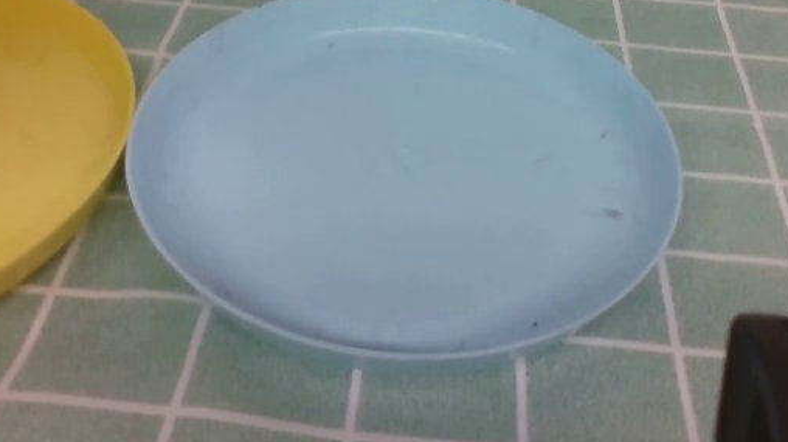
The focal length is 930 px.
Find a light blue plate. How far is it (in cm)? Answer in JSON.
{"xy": [404, 168], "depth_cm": 34.1}
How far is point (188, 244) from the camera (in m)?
0.298
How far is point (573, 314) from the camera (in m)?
0.286
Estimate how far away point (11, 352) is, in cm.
27.5
